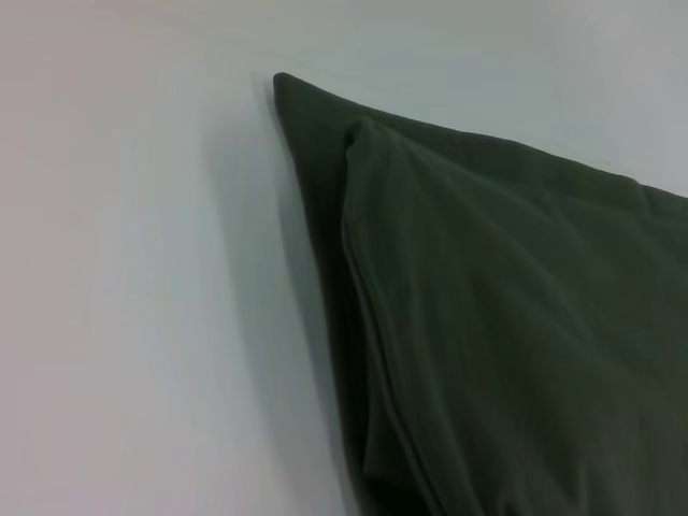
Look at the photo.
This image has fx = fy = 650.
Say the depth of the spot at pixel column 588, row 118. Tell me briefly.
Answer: Maybe 42.6 centimetres.
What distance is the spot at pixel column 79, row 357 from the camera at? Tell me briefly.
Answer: Roughly 18.4 centimetres from the viewpoint.
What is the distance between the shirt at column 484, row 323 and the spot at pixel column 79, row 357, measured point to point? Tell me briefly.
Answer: Around 15.4 centimetres.
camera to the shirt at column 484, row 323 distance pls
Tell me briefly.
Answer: Close to 26.4 centimetres.
